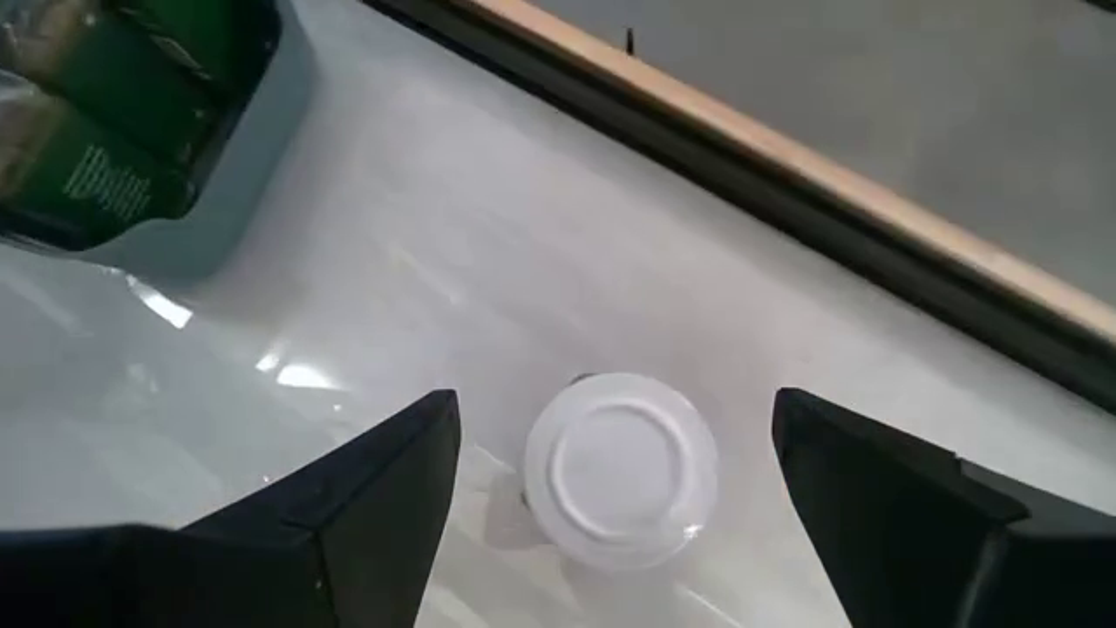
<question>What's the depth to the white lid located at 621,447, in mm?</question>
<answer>128</answer>
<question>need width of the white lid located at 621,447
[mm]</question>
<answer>43</answer>
